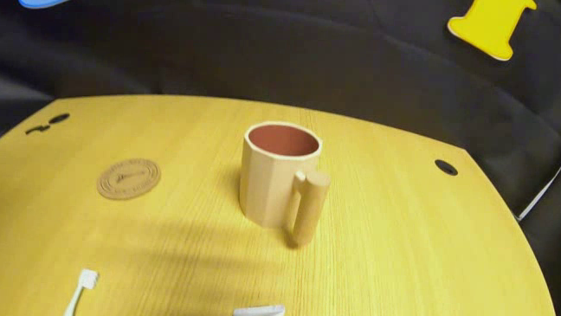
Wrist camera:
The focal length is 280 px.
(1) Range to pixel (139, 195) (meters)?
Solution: roughly 0.317 meters
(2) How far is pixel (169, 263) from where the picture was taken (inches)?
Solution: roughly 9.2 inches
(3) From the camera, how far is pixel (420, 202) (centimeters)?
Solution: roughly 38.2 centimeters
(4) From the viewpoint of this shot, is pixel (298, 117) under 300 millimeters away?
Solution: no
